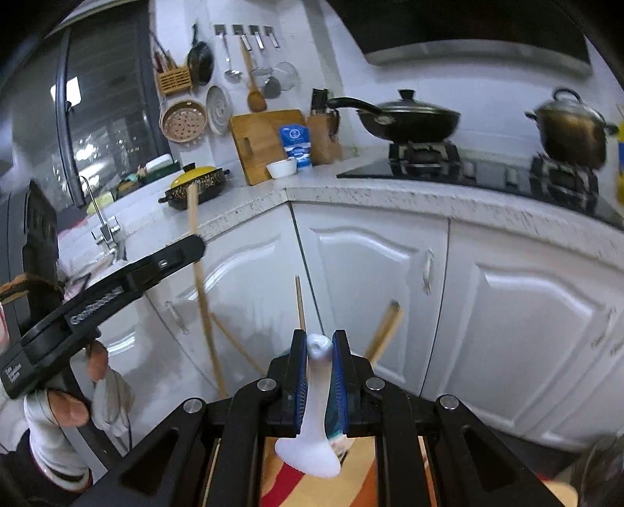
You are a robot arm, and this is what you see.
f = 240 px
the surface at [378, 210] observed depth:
48.7 cm
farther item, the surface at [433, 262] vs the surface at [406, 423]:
the surface at [433, 262]
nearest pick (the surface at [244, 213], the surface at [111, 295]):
the surface at [111, 295]
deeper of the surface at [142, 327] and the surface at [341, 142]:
the surface at [341, 142]
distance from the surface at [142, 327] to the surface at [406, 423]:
59.7 cm
